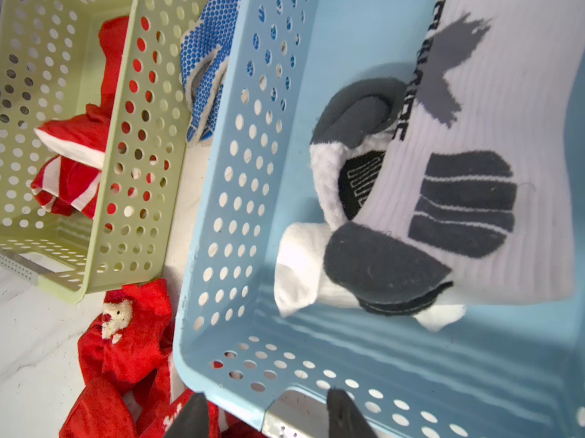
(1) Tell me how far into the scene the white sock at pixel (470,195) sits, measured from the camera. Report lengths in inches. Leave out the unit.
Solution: 5.5
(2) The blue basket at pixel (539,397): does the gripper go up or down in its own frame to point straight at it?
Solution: down
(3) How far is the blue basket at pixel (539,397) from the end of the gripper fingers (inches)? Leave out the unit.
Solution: 6.7
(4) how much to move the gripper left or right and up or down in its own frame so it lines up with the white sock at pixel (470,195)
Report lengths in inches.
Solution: 3.8 right and 1.7 up
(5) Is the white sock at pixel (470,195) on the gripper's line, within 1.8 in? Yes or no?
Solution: No.
